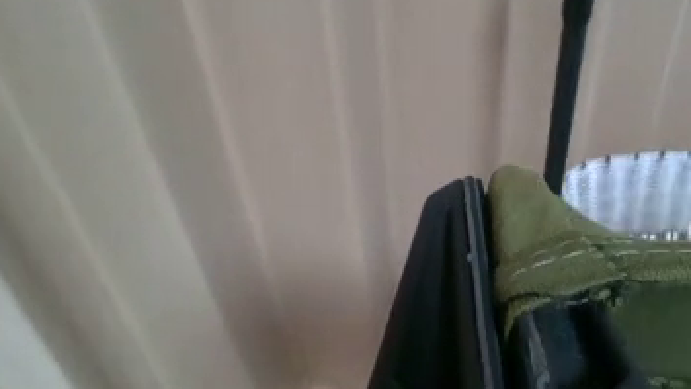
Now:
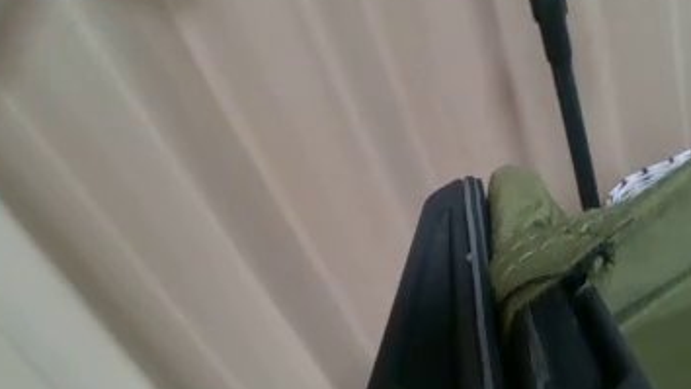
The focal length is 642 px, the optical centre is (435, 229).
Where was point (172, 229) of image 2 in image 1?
[72, 85]
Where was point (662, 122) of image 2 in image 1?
[637, 113]
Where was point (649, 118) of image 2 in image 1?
[626, 105]
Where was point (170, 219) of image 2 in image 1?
[72, 73]
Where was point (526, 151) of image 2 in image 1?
[497, 108]
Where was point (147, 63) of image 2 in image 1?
out of view
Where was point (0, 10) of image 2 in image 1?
out of view
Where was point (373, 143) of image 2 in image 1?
[339, 50]
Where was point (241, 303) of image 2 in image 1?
[138, 192]
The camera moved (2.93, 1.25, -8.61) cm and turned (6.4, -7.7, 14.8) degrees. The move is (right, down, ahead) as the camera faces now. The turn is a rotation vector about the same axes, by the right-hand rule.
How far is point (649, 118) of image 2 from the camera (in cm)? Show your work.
Match in image 1: (626, 105)
Lens distortion: small
Corrected for the turn = (626, 105) rotated by (-6.4, 7.7, -14.8) degrees = (688, 117)
Disparity in x = 688 − 649 = 39 px
Pixels from centre = 688 − 435 = 253 px
Depth = (focal length × move right − pixels from centre × move ahead) ÷ disparity = (642 × 2.93 − 253 × (-8.61)) ÷ 39 = (1881.06 − (-2178.33)) ÷ 39 = 4059.39 ÷ 39 = 104.1 cm
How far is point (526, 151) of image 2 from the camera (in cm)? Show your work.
Match in image 1: (497, 108)
Lens distortion: small
Corrected for the turn = (497, 108) rotated by (-6.4, 7.7, -14.8) degrees = (559, 156)
Disparity in x = 559 − 526 = 33 px
Pixels from centre = 559 − 435 = 124 px
Depth = (focal length × move right − pixels from centre × move ahead) ÷ disparity = (642 × 2.93 − 124 × (-8.61)) ÷ 33 = (1881.06 − (-1067.64)) ÷ 33 = 2948.7 ÷ 33 = 89.4 cm
